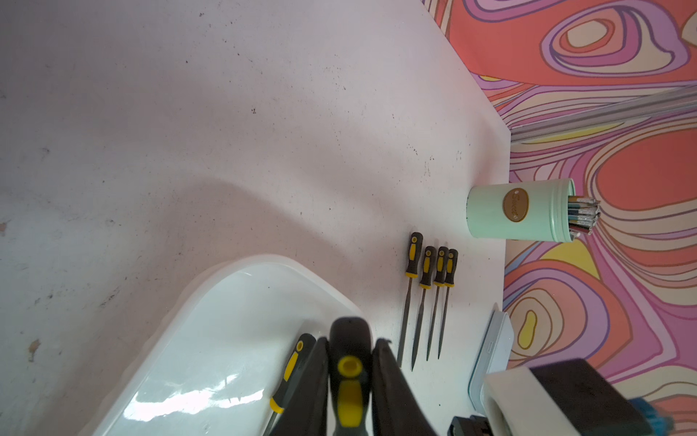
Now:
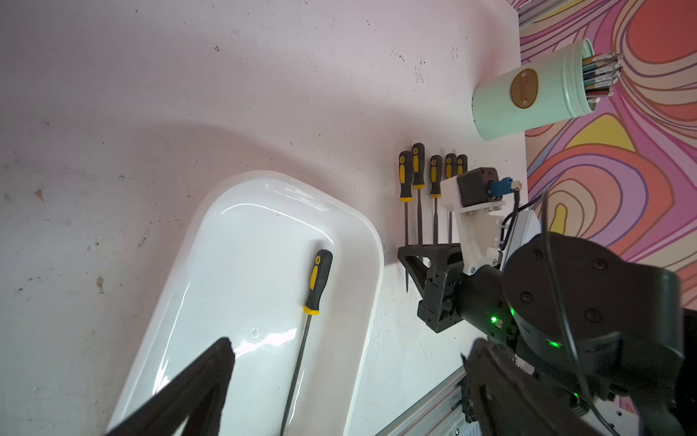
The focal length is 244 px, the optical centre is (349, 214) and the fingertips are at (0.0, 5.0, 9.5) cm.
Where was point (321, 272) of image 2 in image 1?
[300, 361]
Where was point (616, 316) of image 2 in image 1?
out of view
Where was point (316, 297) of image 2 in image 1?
[288, 391]
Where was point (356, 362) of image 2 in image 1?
out of view
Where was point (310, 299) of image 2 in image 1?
[281, 392]
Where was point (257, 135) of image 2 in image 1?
[270, 200]
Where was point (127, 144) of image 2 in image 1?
[130, 188]
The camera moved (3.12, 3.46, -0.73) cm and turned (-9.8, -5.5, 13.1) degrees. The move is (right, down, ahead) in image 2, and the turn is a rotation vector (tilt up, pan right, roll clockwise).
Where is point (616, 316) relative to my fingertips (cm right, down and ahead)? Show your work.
Match in image 1: out of view, so can't triangulate
Depth by eye ~ 12.3 cm
Right of the camera ~ 13.5 cm
Down from the camera ~ 4.8 cm
Offset = (right, down, depth) - fingertips = (13.5, 4.8, 12.3) - (0.0, 5.0, 9.5) = (13.5, -0.2, 2.8) cm
Between the fingers? no
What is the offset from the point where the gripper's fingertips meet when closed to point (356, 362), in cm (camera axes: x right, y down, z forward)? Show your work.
Match in image 1: out of view, so can't triangulate
Depth by eye ~ 22.7 cm
Right of the camera ~ 0.6 cm
Down from the camera ~ 12.9 cm
Offset = (right, down, depth) - fingertips = (0.6, 12.9, 22.7) - (0.0, 5.0, 9.5) = (0.6, 7.9, 13.2) cm
Between the fingers? no
